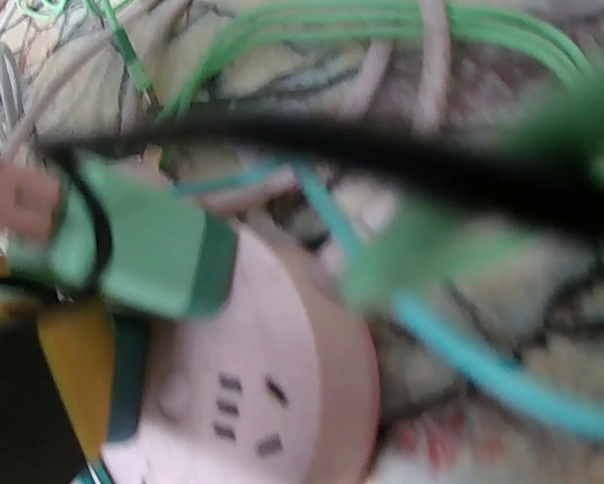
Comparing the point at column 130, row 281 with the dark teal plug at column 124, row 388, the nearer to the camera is the point at column 130, row 281.
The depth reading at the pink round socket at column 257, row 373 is 12.3 cm.
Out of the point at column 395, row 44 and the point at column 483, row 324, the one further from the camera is the point at column 395, row 44.
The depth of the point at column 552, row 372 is 11.1 cm.
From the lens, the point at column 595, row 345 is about 10.6 cm away.
